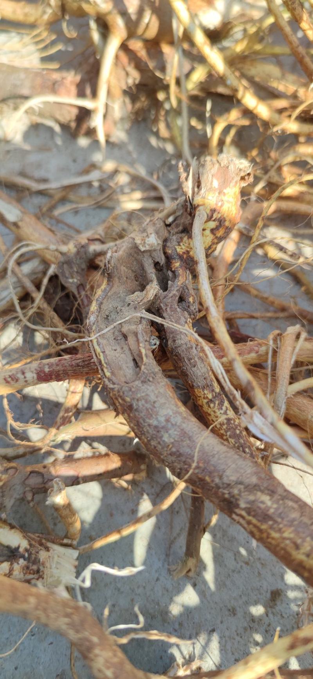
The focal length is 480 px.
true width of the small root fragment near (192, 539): 0.7 centimetres
